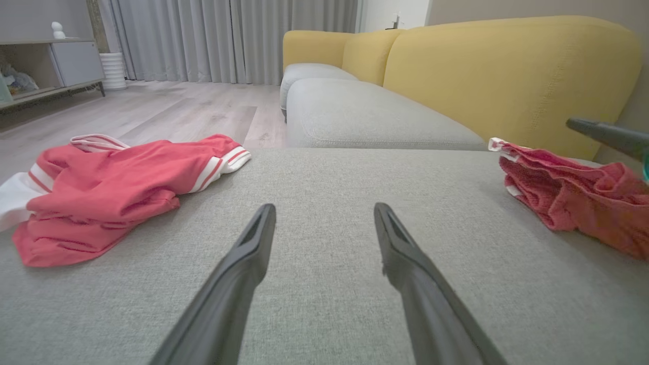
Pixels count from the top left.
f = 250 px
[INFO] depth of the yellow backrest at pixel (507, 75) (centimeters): 69.6
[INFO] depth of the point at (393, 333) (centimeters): 16.7
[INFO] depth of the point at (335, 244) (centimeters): 22.8
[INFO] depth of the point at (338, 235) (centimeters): 23.7
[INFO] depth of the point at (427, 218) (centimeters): 26.5
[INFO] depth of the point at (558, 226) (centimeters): 25.5
